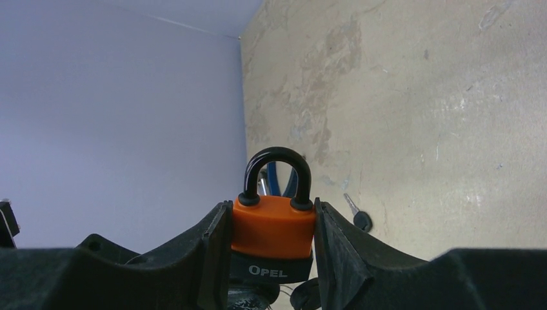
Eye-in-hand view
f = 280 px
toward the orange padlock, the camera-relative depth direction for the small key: closer
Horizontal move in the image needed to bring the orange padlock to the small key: right.
